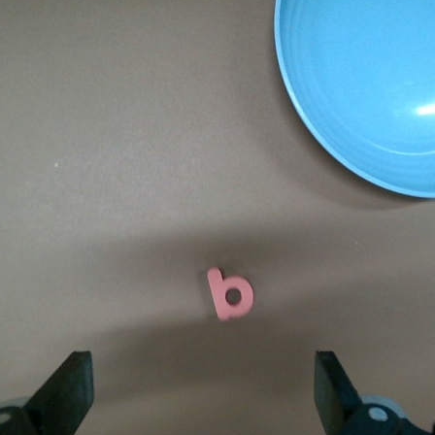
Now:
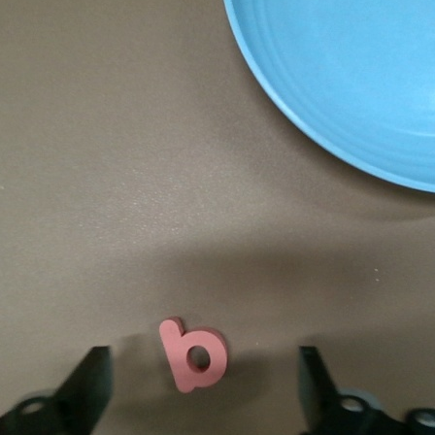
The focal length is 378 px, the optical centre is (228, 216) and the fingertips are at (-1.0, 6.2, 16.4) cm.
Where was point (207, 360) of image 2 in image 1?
[239, 297]
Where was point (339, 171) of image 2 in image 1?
[337, 171]
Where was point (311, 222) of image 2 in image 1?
[315, 206]
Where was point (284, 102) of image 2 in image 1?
[307, 118]
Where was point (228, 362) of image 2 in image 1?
[254, 300]
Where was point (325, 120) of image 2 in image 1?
[333, 135]
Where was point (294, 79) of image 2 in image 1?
[314, 102]
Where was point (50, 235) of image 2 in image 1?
[126, 202]
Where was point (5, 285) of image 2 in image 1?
[90, 238]
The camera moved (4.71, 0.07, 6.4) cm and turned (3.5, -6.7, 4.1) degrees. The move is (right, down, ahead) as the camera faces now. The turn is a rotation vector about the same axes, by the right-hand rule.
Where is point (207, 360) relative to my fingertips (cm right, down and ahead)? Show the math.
In image 1: (239, 297)
Lens distortion: small
Without the rotation = (239, 297) rotated by (-3.5, 6.7, -4.1) degrees = (291, 320)
Parallax in x = 291 − 207 = 84 px
Pixels from centre = 291 − 228 = 63 px
Depth = (focal length × move right − pixels from centre × move ahead) / parallax = (378 × 4.71 − 63 × 6.4) / 84 = (1780.38 − 403.2) / 84 = 1377.18 / 84 = 16.4 cm
Right of the camera = (x − centre x) × depth / focal length = (207 − 228) × 16.4 / 378 = -0.9 cm
Down from the camera = (y − centre y) × depth / focal length = (360 − 216) × 16.4 / 378 = 6.2 cm
From the fingertips = (right, down, depth) − fingertips = (-0.9, 6.2, 16.4) − (-1.0, 6.2, 16.4) = (0.1, 0.0, 0.0) cm
If I closed now, would that point be between the fingertips? yes
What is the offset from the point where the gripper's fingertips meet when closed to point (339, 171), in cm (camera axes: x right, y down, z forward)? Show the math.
In image 1: (337, 171)
Lens distortion: small
Without the rotation = (337, 171) rotated by (-3.5, 6.7, -4.1) degrees = (383, 183)
Parallax in x = 383 − 339 = 44 px
Pixels from centre = 383 − 228 = 155 px
Depth = (focal length × move right − pixels from centre × move ahead) / parallax = (378 × 4.71 − 155 × 6.4) / 44 = (1780.38 − 992) / 44 = 788.38 / 44 = 17.9 cm
Right of the camera = (x − centre x) × depth / focal length = (339 − 228) × 17.9 / 378 = 5.3 cm
Down from the camera = (y − centre y) × depth / focal length = (171 − 216) × 17.9 / 378 = -2.1 cm
From the fingertips = (right, down, depth) − fingertips = (5.3, -2.1, 17.9) − (-1.0, 6.2, 16.4) = (6.3, -8.3, 1.5) cm
If I closed now, would that point be between the fingertips? no
